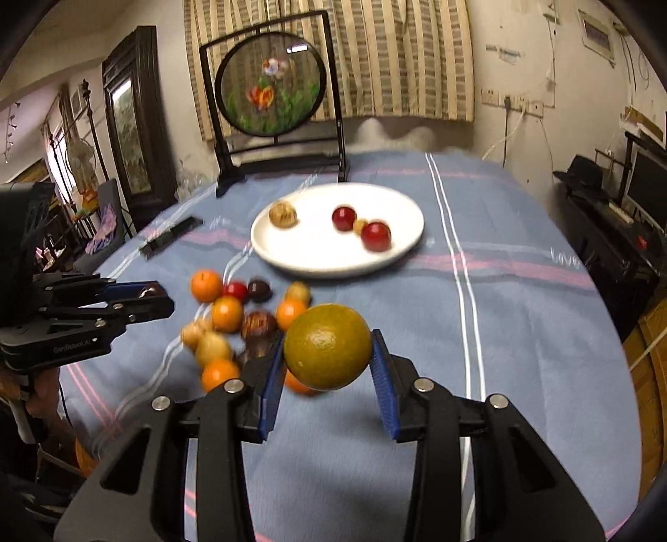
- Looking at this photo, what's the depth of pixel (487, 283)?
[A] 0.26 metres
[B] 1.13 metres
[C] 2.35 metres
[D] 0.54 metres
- [A]
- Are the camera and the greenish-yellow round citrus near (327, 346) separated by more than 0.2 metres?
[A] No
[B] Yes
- [A]
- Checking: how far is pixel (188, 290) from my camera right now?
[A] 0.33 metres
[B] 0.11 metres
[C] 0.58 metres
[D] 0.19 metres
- [A]
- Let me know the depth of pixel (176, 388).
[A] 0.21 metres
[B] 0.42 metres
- [A]
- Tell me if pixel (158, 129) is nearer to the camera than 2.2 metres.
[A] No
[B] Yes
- [B]
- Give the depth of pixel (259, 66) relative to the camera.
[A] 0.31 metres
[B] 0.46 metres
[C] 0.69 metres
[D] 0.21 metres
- [B]
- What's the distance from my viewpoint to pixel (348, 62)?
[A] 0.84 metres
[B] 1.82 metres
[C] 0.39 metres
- [A]
